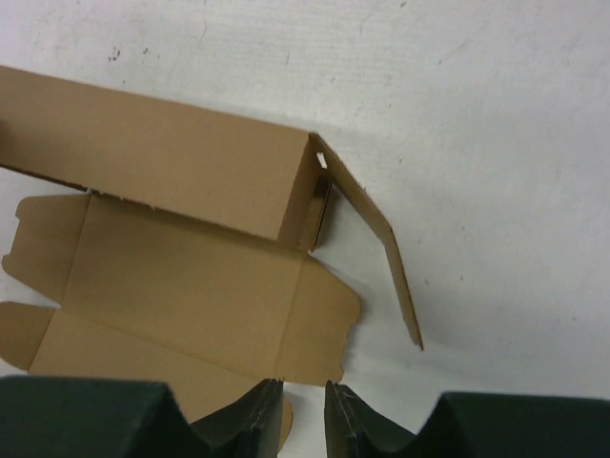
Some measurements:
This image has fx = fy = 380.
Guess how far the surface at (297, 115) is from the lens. 24.9 cm
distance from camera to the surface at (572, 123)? 21.8 cm
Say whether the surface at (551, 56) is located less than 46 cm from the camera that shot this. yes
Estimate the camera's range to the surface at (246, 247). 25.0 cm
